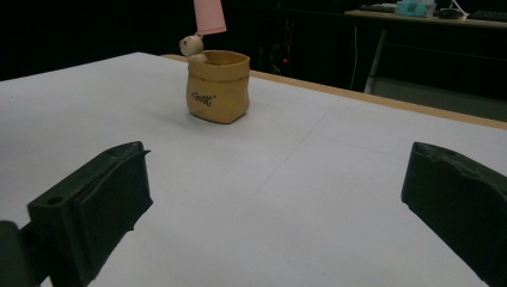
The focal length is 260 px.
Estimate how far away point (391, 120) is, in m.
0.36
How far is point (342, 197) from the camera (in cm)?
22.6
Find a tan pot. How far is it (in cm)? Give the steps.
Pixel: (217, 85)
Edge pixels: (187, 86), (246, 86)
Apparent size = 246 - 187 = 59 px
Real size ≈ 7.7 cm
Distance from the camera = focal length · real size / apparent size = 260 · 7.7 / 59 = 33.9 cm
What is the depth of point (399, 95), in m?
1.54
